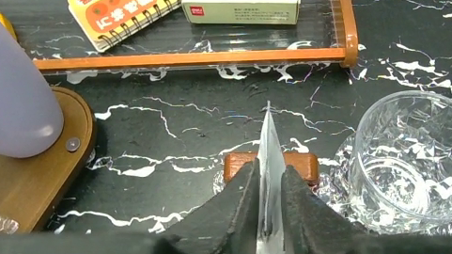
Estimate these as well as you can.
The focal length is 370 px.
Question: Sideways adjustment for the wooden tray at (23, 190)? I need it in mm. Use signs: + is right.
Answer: -190

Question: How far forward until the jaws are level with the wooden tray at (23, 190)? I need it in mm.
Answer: 59

